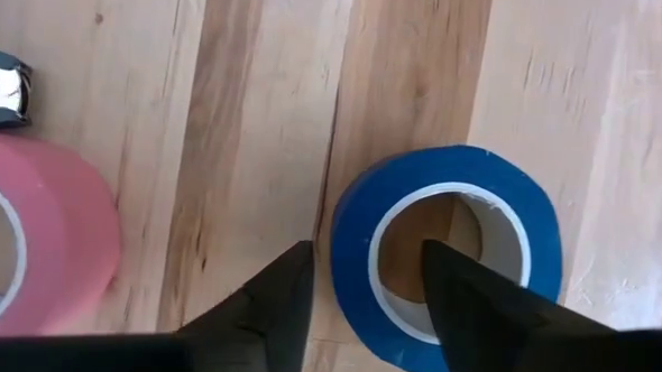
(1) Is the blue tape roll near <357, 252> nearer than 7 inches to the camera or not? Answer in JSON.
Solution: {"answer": true}
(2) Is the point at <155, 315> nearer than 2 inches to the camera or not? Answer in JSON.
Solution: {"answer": false}
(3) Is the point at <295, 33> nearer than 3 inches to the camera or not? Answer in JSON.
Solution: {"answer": false}
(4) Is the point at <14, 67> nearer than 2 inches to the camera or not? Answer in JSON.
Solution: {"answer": false}
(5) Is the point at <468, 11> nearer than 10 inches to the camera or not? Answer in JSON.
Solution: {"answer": true}
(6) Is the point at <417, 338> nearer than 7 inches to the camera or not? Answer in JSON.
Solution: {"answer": true}
